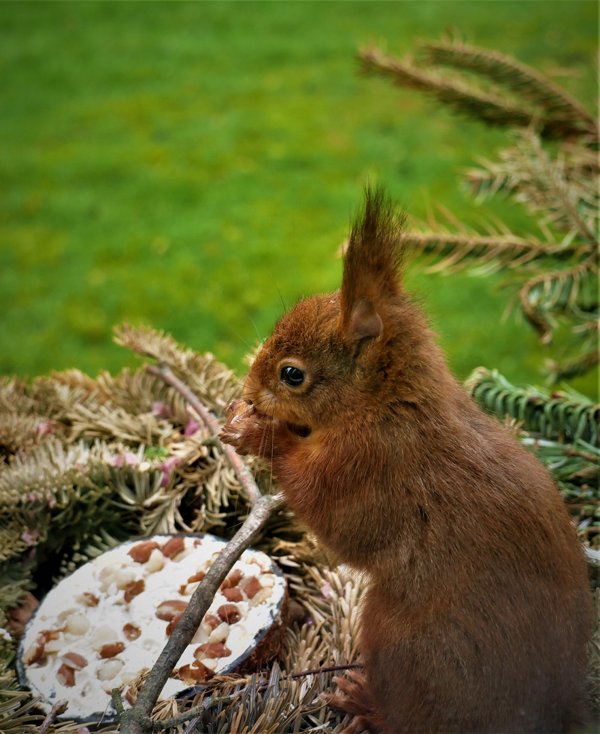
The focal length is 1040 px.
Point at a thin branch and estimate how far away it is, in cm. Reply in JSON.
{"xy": [210, 425], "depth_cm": 44.9}
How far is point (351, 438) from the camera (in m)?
0.350
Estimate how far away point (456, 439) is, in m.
0.343
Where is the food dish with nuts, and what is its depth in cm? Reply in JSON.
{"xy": [141, 622], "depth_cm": 38.9}
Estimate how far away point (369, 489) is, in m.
0.346
